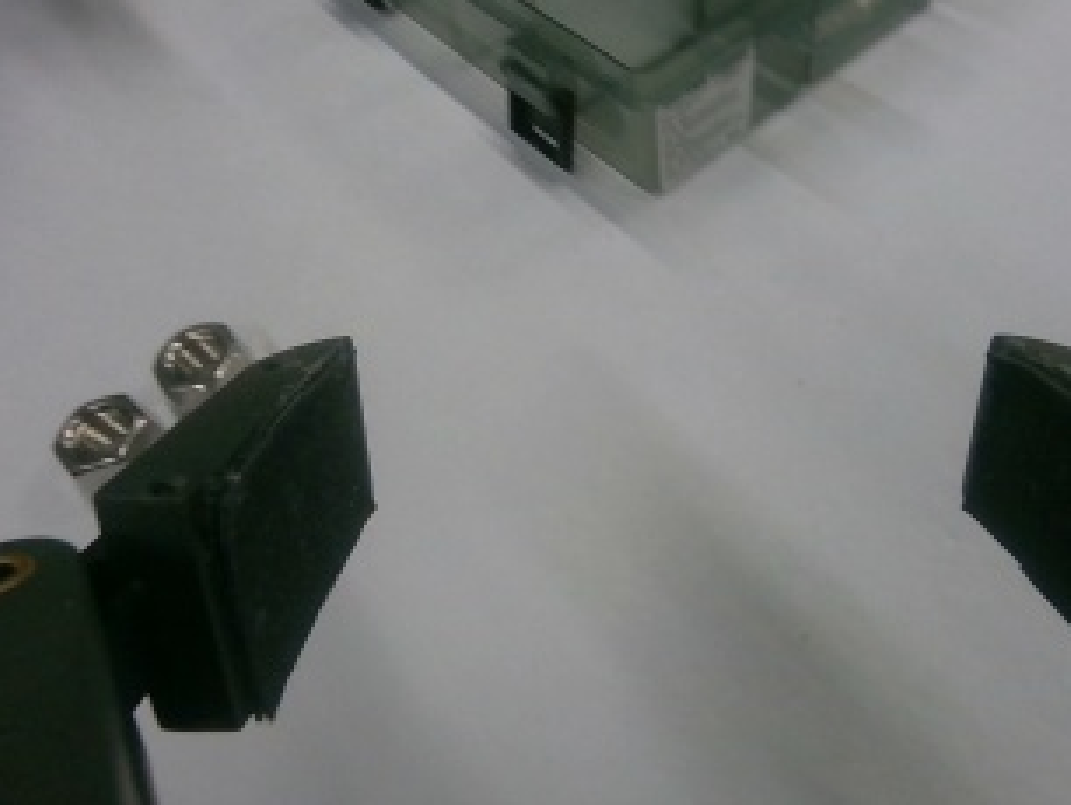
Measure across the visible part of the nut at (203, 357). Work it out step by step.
Actual size ≈ 2.0 cm
Edge pixels: (166, 388), (231, 334)
Apparent size = √((231 − 166)² + (388 − 334)²) = 85 px
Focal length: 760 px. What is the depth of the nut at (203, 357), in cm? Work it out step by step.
Depth = focal length × actual size / apparent size = 760 × 2.0 / 85 = 17.9 cm
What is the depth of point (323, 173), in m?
0.237
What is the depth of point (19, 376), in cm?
20.6
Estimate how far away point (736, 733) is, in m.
0.140
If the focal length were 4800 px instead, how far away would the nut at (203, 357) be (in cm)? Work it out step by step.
Depth = focal length × actual size / apparent size = 4800 × 2.0 / 85 = 112.9 cm
